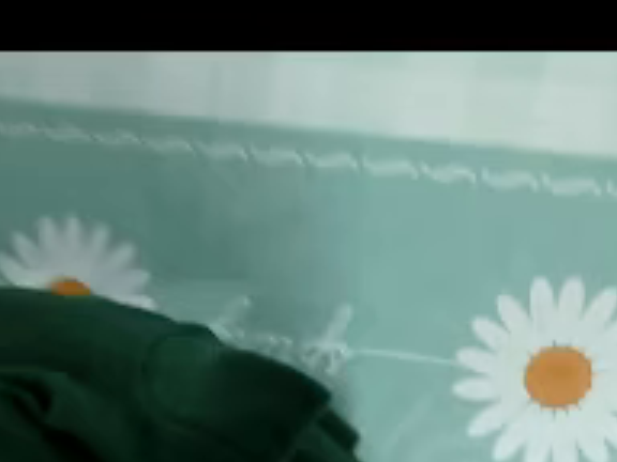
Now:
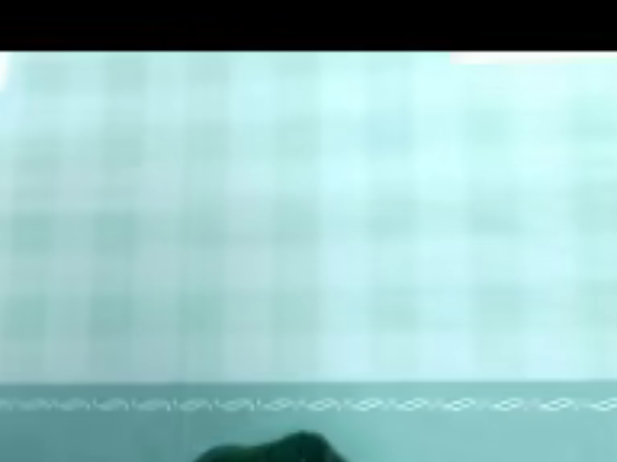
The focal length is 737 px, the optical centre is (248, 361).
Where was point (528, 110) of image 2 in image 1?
out of view
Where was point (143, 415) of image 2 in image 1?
[133, 156]
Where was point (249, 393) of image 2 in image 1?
[275, 138]
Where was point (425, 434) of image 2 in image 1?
[505, 217]
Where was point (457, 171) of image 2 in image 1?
out of view
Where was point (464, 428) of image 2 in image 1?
[558, 213]
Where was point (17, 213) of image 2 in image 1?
out of view
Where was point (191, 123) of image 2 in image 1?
out of view
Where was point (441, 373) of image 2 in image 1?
[543, 133]
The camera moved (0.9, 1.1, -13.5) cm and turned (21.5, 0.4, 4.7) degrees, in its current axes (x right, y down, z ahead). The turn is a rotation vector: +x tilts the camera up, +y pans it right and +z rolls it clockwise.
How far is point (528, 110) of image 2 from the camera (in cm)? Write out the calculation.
In image 1: out of view, so can't triangulate
Estimated depth ≈ 60.9 cm
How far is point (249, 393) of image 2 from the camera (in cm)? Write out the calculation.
In image 1: (275, 138)
Lens distortion: small
With the camera's turn undone = (275, 138) rotated by (-21.5, -0.4, -4.7) degrees = (262, 420)
Disparity in y = 420 - 393 = 27 px
Pixels from centre = 420 - 361 = 59 px
Depth = (focal length * move down - pixels from centre * move ahead) / disparity = (737 * 1.1 - 59 * (-13.5)) / 27 = (810.7 - (-796.5)) / 27 = 1607.2 / 27 = 59.5 cm
